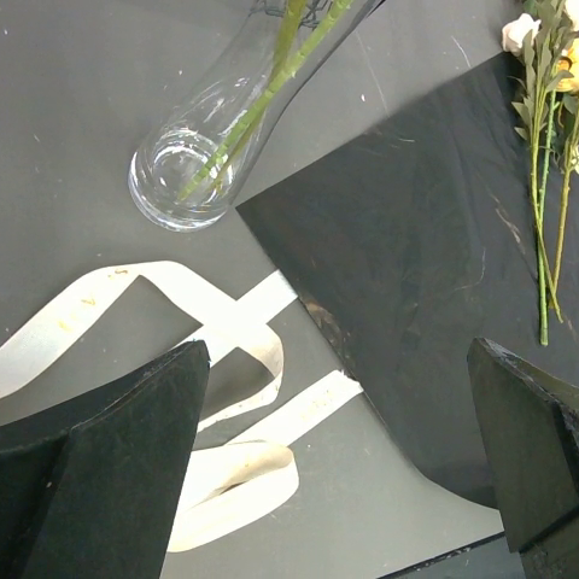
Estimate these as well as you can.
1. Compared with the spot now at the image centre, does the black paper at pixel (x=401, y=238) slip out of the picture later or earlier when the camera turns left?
Earlier.
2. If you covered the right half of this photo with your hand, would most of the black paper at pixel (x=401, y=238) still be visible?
No.
